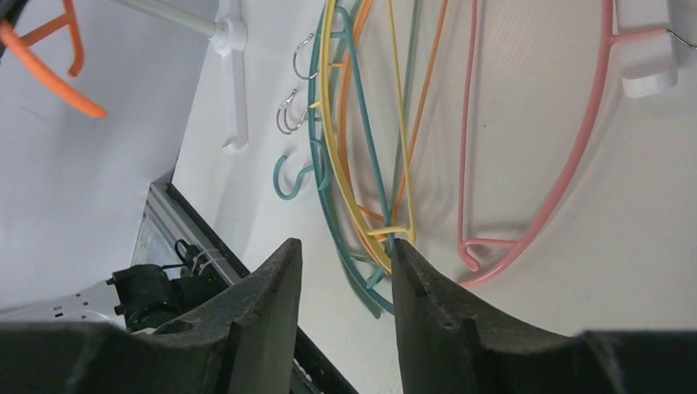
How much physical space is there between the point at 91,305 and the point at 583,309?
0.556 meters

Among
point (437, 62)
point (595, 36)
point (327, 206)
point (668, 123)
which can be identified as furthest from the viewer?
point (327, 206)

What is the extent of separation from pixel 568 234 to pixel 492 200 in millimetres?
68

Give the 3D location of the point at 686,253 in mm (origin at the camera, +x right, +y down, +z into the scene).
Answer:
(227, 38, 271)

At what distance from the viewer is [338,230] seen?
0.482 meters

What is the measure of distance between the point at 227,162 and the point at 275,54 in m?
0.187

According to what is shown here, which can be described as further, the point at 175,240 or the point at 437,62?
the point at 175,240

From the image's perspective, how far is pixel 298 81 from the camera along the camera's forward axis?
0.546 meters

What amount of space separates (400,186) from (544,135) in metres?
0.145

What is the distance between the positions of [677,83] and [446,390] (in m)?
0.316

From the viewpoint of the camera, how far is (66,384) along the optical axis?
0.031 metres

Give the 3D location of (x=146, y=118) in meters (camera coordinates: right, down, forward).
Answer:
(-0.382, -0.149, 0.777)

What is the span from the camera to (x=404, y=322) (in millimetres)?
109

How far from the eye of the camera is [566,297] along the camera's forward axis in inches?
12.57

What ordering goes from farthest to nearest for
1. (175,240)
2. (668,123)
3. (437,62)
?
(175,240) > (437,62) > (668,123)

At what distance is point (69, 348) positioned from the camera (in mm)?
33

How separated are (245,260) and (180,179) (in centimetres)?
25.2

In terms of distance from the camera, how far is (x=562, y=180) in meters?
0.319

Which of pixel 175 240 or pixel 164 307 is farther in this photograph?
pixel 175 240

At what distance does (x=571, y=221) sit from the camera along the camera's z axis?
1.045 feet

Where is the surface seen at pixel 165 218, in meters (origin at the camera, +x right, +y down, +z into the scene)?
(-0.350, 0.042, 0.788)

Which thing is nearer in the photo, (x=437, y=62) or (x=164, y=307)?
(x=437, y=62)

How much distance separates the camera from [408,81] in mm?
426
